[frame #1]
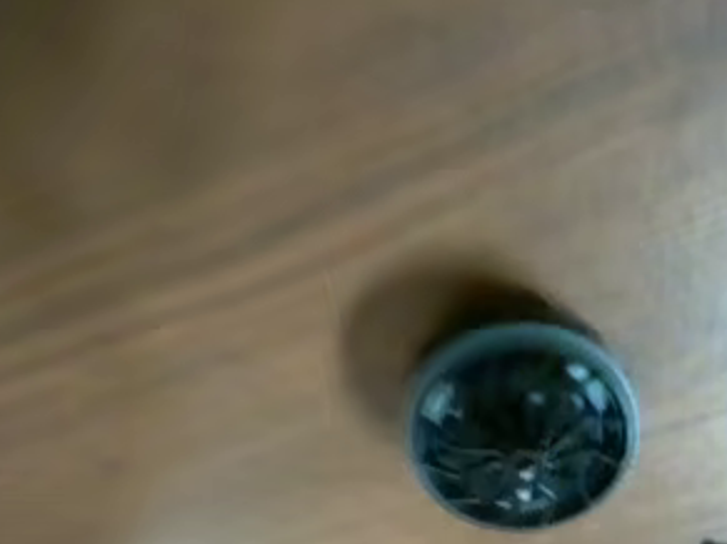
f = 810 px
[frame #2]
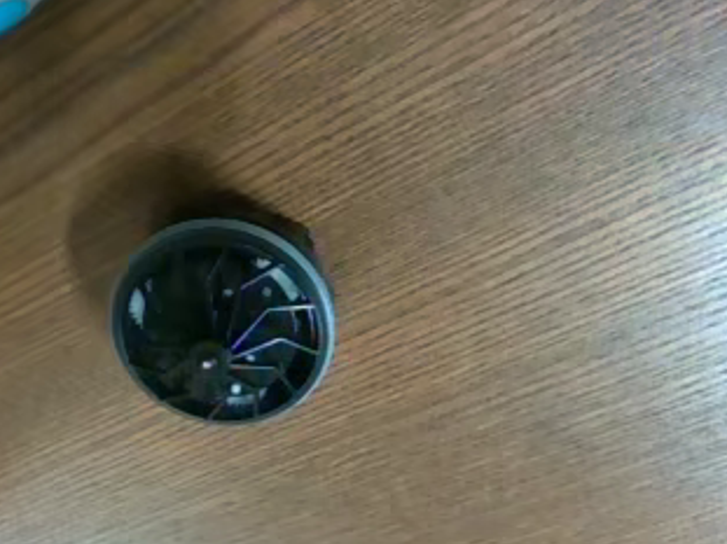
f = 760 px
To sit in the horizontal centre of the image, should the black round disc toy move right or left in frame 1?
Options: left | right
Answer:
left
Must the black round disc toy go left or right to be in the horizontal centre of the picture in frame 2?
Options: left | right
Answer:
right
